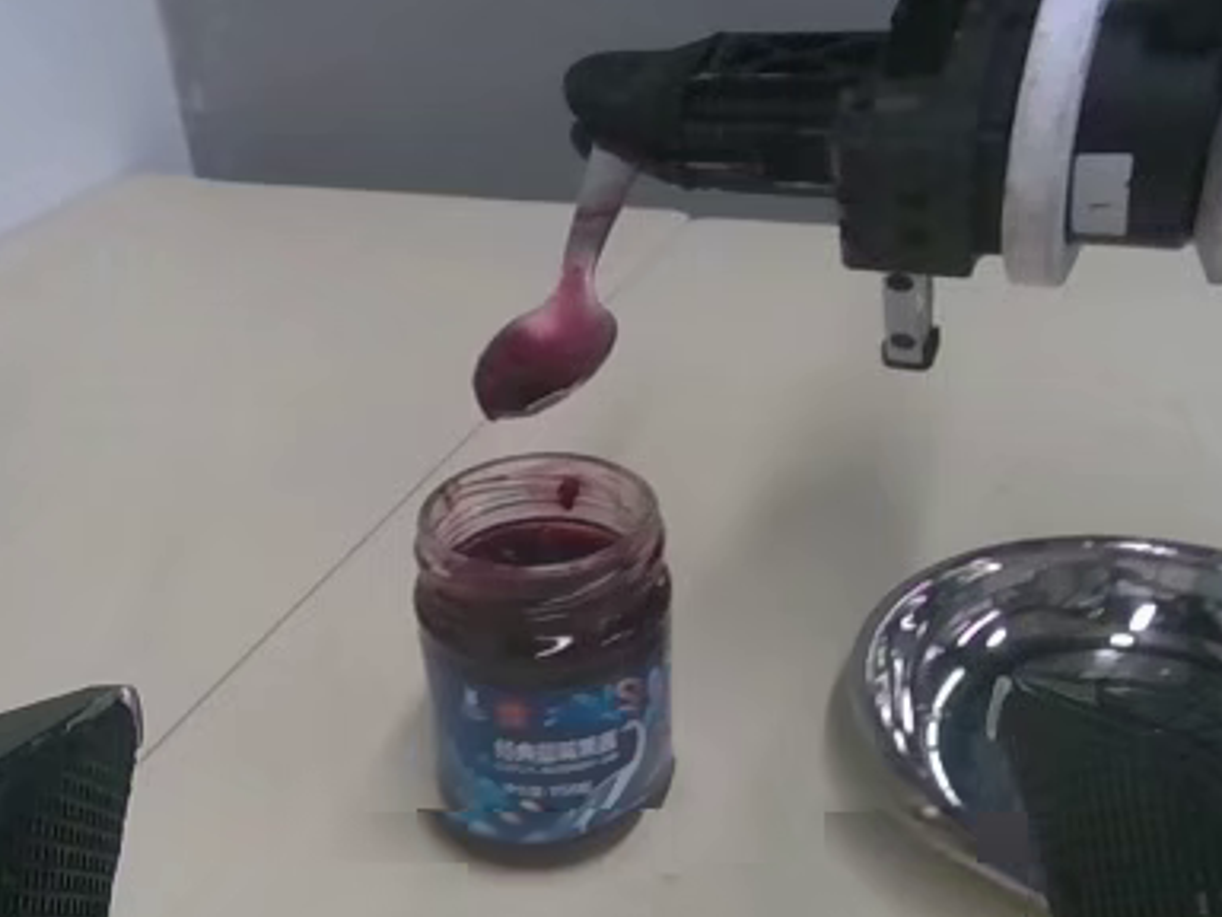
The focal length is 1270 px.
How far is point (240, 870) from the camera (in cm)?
29.5
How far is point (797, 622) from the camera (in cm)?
35.0
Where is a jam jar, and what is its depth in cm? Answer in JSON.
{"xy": [542, 600], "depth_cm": 24.7}
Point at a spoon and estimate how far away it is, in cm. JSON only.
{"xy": [555, 345], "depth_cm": 29.9}
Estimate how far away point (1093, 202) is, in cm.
24.0
